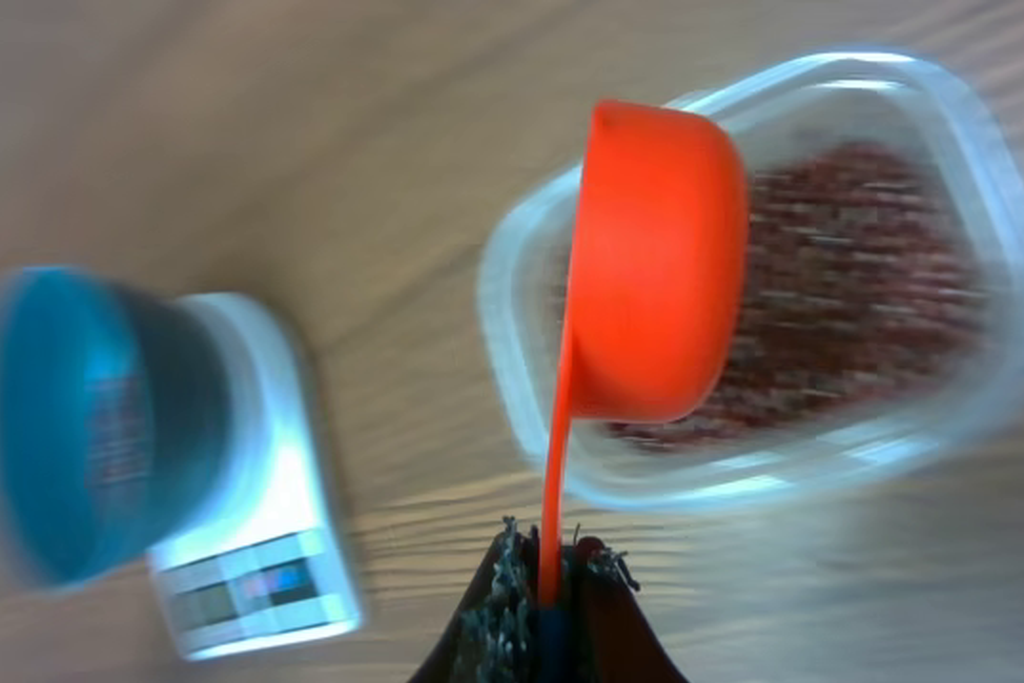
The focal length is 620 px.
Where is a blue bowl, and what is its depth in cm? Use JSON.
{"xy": [107, 388], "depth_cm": 39.3}
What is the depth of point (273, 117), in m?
0.388
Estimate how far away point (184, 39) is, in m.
0.434
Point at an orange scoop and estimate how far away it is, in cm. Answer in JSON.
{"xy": [658, 241], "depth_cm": 10.7}
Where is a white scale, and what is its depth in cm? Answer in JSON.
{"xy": [256, 588], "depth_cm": 36.5}
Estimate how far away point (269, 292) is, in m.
0.388
